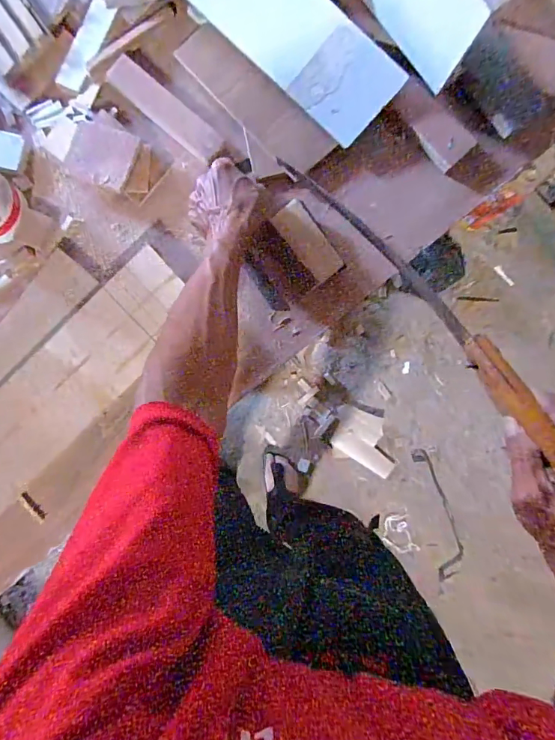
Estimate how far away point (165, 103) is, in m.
0.52
